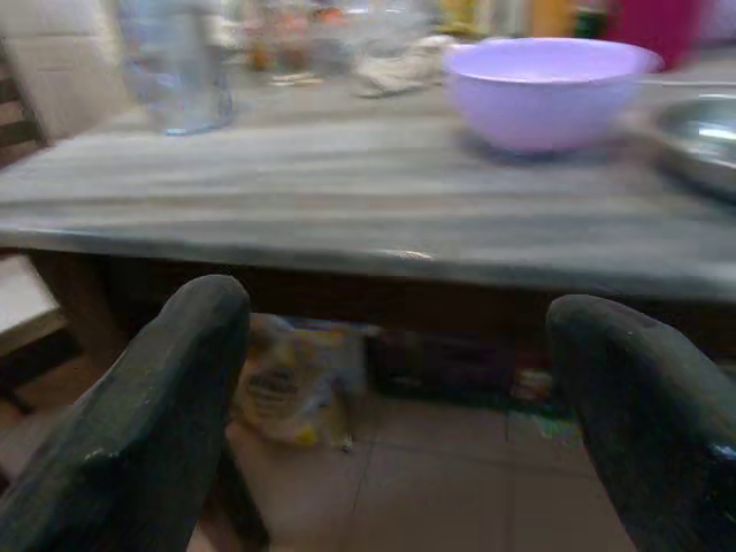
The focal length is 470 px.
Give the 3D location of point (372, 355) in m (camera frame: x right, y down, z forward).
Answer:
(-0.001, 0.173, 1.006)

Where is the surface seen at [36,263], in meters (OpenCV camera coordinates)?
(-0.260, -0.010, 0.354)

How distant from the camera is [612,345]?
0.08 metres

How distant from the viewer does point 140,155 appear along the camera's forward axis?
1.353 ft

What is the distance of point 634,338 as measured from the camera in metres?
0.07

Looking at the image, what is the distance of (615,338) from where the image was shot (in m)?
0.08

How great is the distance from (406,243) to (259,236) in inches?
3.59

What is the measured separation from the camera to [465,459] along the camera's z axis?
91.8 cm

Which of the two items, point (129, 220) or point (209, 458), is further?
point (129, 220)

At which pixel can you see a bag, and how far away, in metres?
[289, 385], 0.895 metres

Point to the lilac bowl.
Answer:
(546, 91)

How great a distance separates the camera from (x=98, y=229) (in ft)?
1.01

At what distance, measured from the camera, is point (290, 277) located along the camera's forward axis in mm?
285

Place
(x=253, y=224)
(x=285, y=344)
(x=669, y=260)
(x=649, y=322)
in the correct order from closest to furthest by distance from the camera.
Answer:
(x=649, y=322)
(x=669, y=260)
(x=253, y=224)
(x=285, y=344)

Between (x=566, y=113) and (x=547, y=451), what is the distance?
81.3 cm

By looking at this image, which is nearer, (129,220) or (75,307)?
(129,220)

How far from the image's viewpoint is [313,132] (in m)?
0.42

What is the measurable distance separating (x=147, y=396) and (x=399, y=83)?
1.602 ft

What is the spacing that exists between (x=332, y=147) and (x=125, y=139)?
21.9cm
